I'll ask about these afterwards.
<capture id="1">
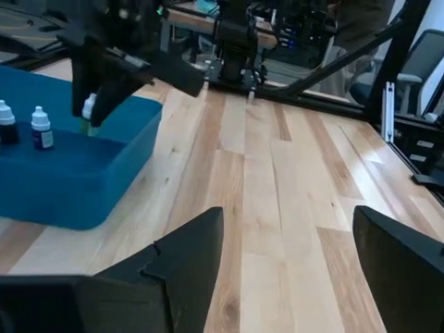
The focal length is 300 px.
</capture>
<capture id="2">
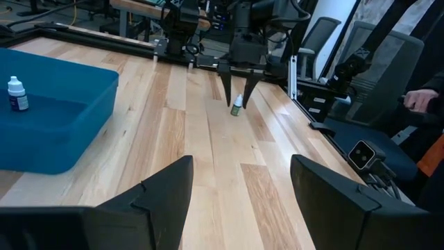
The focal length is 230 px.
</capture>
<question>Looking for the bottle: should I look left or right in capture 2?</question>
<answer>Left.</answer>
